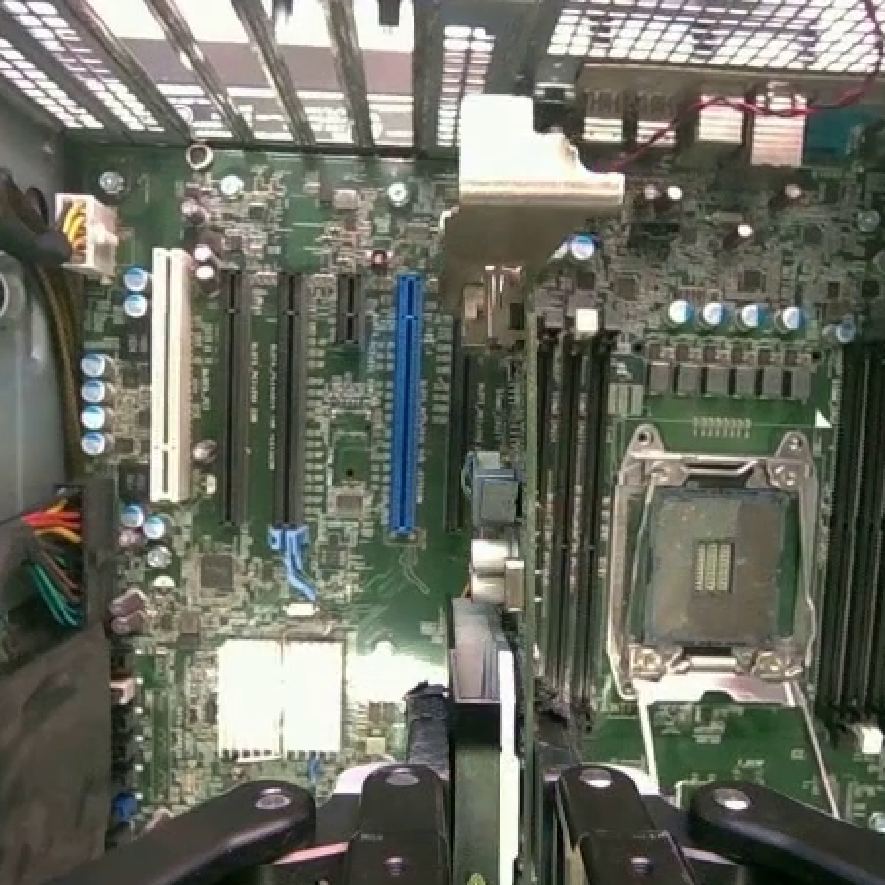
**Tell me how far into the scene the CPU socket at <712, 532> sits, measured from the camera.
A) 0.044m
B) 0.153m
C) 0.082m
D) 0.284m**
D)

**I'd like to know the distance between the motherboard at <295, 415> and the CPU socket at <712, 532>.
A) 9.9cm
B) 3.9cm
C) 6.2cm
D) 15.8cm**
D)

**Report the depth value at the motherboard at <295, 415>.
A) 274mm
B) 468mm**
A)

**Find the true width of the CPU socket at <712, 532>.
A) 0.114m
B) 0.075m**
B)

